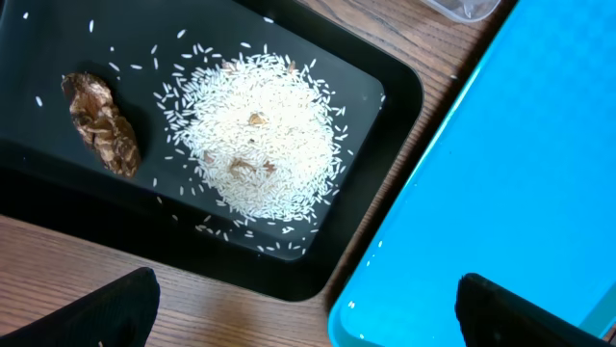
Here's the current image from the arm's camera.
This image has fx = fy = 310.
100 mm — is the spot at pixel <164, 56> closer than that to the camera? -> nope
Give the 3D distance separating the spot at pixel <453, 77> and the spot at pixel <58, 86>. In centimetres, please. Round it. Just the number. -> 28
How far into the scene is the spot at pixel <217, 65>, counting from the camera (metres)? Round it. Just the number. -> 0.21
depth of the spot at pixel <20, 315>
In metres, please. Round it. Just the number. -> 0.25
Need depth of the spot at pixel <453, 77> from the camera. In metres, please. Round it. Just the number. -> 0.24
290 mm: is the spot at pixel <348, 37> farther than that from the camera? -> nope
